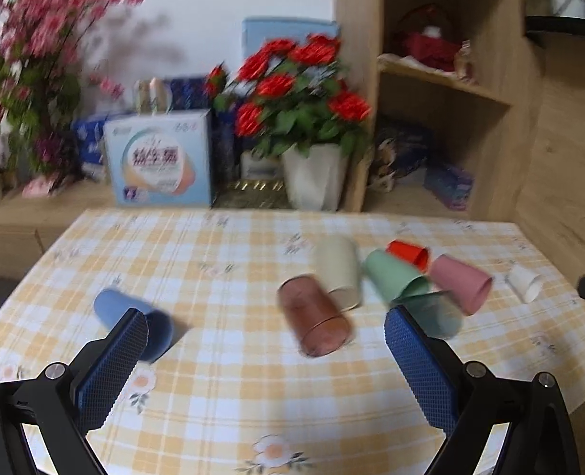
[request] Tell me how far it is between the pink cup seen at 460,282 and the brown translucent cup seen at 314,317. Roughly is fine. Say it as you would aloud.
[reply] twenty-six centimetres
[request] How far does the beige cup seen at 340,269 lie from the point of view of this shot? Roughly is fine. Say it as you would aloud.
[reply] forty-two centimetres
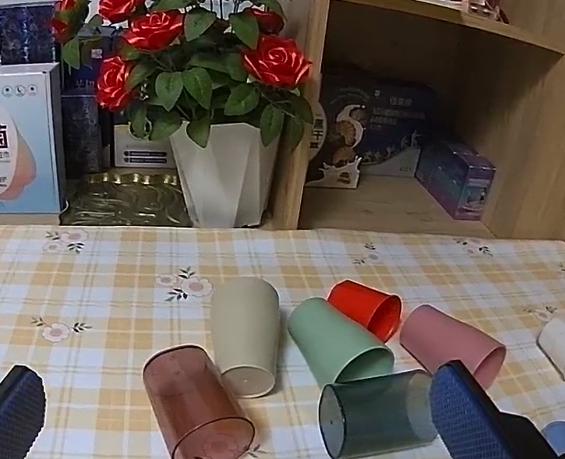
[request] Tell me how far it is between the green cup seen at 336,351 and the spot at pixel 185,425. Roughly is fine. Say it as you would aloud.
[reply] sixteen centimetres
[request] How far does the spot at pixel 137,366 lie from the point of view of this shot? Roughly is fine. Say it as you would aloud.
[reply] forty-five centimetres
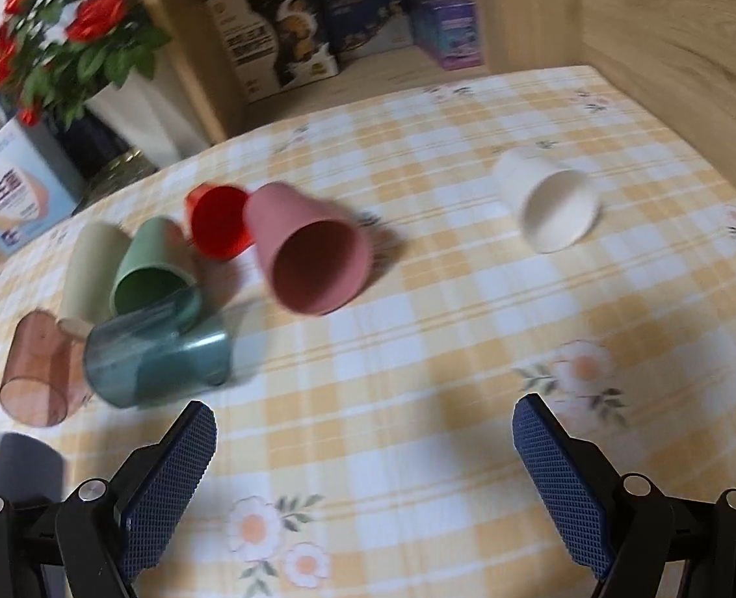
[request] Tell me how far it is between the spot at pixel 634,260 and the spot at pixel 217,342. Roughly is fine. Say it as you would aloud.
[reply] thirty-one centimetres
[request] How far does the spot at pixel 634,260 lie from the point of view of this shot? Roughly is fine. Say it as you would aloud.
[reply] twenty-five centimetres
